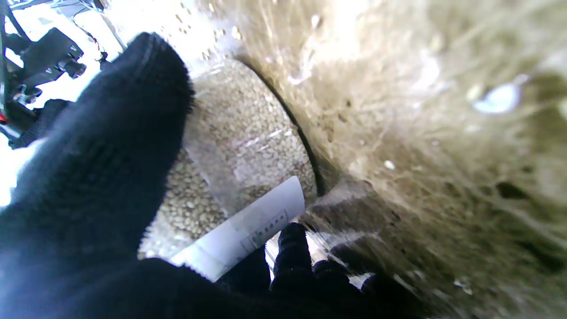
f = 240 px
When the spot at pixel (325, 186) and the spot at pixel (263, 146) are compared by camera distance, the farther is the spot at pixel (325, 186).
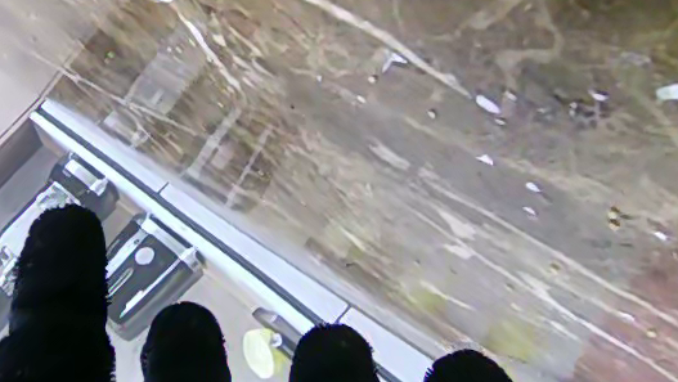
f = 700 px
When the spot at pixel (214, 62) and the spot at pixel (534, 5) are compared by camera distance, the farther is the spot at pixel (214, 62).
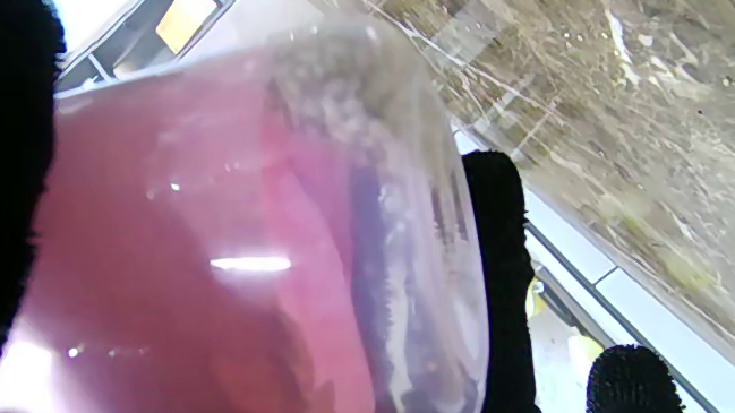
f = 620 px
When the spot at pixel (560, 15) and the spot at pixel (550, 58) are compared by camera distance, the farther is the spot at pixel (550, 58).
